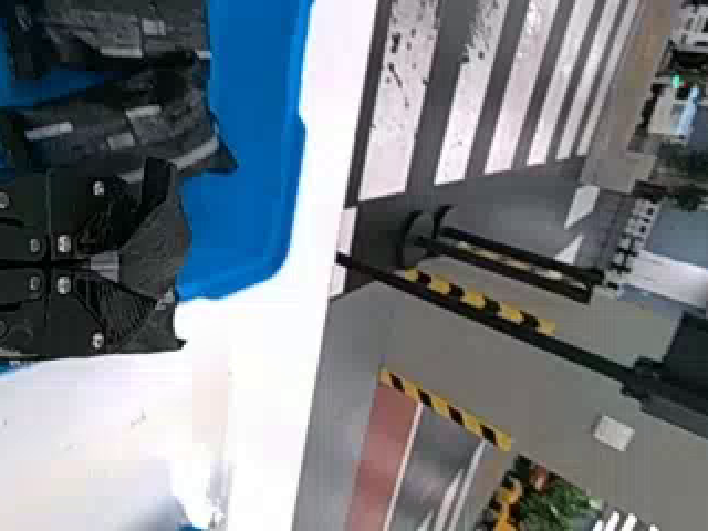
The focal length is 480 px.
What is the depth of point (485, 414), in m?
2.487
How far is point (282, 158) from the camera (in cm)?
34.8
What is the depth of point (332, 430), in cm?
266.6
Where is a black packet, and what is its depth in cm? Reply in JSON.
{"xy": [74, 34], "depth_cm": 24.6}
